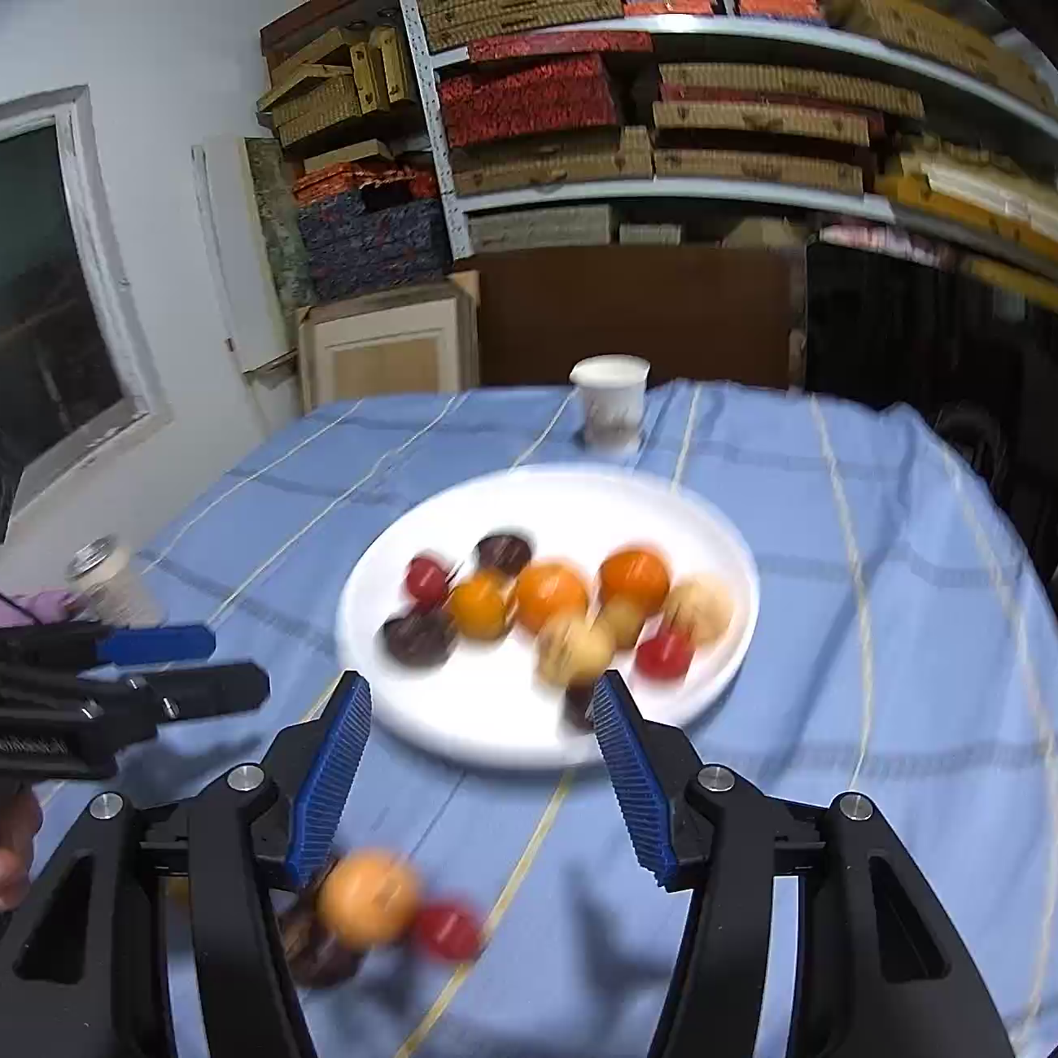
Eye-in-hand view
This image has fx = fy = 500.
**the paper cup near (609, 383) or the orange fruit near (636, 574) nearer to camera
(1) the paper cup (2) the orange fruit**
2

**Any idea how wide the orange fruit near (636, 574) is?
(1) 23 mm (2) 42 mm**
2

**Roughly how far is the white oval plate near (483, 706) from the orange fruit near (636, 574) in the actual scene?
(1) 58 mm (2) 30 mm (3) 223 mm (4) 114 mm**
4

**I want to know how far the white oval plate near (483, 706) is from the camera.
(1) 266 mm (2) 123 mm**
1

